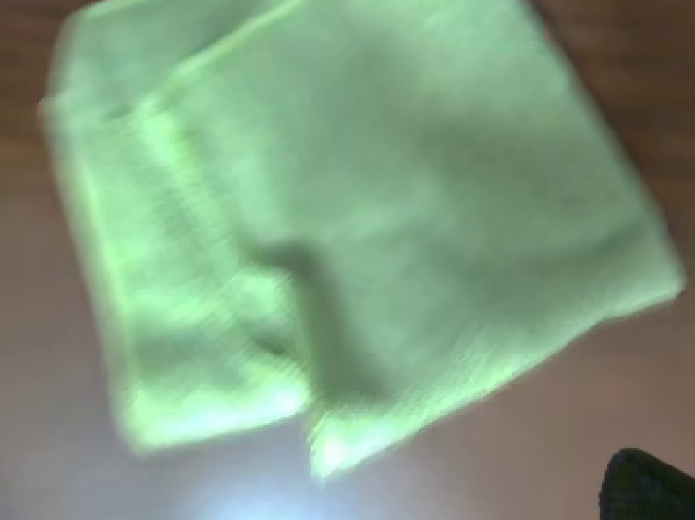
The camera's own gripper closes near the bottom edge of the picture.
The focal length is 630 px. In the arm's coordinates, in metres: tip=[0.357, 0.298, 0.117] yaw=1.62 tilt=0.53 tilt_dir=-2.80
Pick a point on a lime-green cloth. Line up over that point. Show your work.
Lime-green cloth: at (365, 219)
Where the gripper would land: (346, 401)
Gap right in the picture ≈ 0.006 m
Gap up in the picture ≈ 0.060 m
Picture right, in the arm's axes = (cos(yaw), sin(yaw)) = (cos(1.62), sin(1.62)) = (-0.049, 0.999)
Picture up, in the arm's axes = (-sin(yaw), cos(yaw)) = (-0.999, -0.049)
Move = gap right × picture right + gap up × picture up = 0.006 × (-0.049, 0.999) + 0.060 × (-0.999, -0.049) = (-0.060, 0.003) m
Target = tip + move = (0.357, 0.298) + (-0.060, 0.003) = (0.297, 0.301) m
Length of the move = √((-0.060)² + 0.003²) = 0.060 m
Lined up already (within 0.02 m)? 0.060 ≥ 0.02, so no
